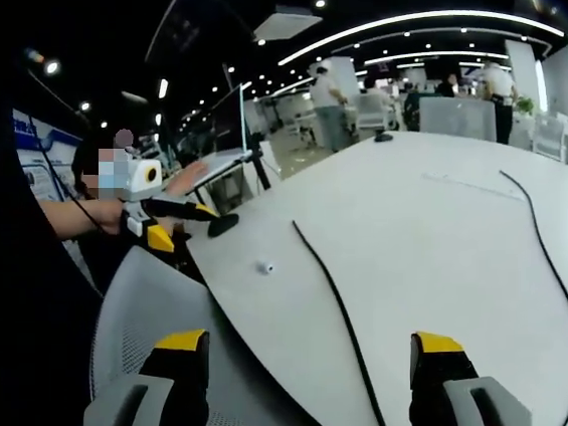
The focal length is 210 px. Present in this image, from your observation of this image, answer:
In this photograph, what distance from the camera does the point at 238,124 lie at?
0.66 m

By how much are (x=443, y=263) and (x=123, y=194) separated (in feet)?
1.71

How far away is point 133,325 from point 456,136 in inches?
52.42

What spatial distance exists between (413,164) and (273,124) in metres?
5.54

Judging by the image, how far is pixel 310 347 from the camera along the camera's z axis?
21.6 centimetres

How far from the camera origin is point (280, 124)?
5528mm

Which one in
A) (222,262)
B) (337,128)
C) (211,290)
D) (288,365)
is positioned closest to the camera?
(288,365)

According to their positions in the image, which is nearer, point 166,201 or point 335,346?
point 335,346

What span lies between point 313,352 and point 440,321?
0.16 metres

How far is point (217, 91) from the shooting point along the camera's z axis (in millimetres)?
4522

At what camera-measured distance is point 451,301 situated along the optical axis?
18.7cm

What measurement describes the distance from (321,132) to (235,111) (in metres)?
3.65

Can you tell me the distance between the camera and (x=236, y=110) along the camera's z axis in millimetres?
646

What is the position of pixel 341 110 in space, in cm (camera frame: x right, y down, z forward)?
(94.4, -180.4, 327.8)

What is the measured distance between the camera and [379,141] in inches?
36.24

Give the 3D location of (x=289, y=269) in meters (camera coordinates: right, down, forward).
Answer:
(0.008, 0.097, 0.355)

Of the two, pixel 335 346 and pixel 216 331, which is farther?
pixel 216 331

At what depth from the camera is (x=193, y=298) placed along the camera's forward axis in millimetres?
333

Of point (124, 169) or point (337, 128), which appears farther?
point (337, 128)

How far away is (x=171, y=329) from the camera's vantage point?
229 mm

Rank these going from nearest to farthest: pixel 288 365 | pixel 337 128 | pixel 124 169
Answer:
pixel 288 365
pixel 124 169
pixel 337 128

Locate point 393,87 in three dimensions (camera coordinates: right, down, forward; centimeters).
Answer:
(180.0, -221.7, 284.1)

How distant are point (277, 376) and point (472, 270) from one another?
302mm
